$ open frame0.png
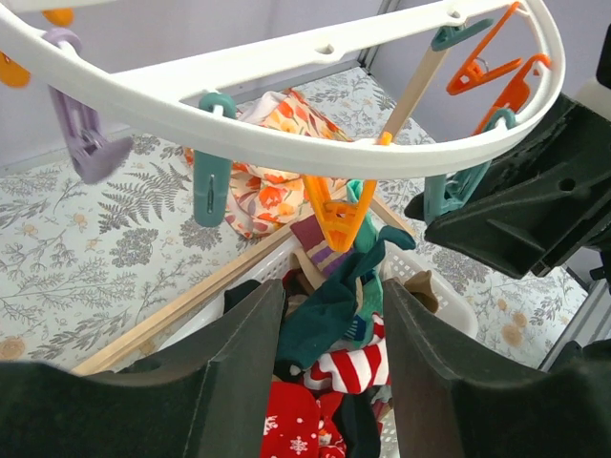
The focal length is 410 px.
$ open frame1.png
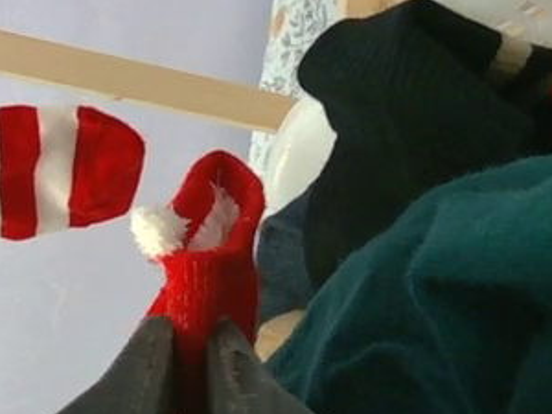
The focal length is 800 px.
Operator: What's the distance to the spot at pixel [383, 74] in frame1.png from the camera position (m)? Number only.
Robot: 0.219
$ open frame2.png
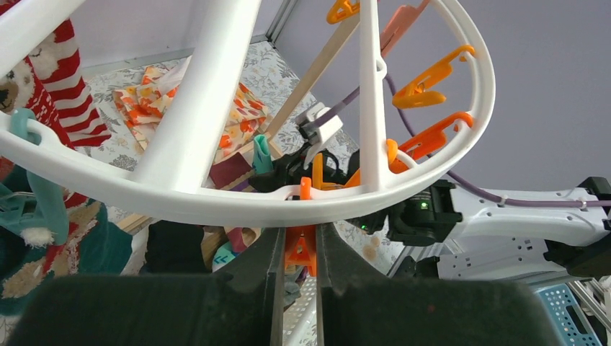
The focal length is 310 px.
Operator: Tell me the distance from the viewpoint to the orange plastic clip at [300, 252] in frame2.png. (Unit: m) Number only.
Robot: 0.131
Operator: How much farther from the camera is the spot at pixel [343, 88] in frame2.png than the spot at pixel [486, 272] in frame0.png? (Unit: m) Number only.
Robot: 0.183
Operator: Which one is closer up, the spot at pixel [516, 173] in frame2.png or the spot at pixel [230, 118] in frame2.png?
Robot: spot at pixel [230, 118] in frame2.png
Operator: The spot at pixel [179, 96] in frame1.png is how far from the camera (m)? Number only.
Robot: 0.474
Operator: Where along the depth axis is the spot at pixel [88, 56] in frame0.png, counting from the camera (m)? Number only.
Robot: 0.572
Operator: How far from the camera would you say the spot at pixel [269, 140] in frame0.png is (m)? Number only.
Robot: 0.128
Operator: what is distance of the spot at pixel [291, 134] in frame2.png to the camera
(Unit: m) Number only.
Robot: 0.792
